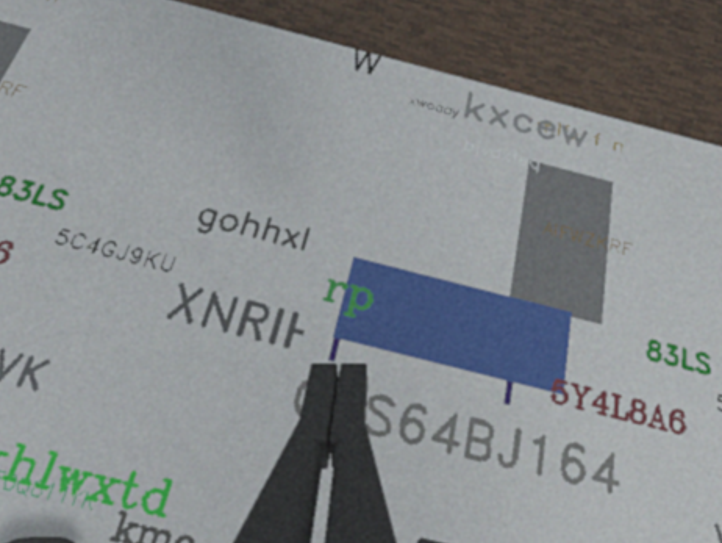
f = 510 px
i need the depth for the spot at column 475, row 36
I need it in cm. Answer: 132.2cm
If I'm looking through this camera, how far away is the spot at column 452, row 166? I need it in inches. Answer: 8.8in
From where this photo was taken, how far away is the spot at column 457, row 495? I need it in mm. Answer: 183mm
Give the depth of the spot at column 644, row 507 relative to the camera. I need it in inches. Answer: 7.4in
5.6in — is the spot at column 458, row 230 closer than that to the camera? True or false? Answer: false
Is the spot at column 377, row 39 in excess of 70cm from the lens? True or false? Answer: true
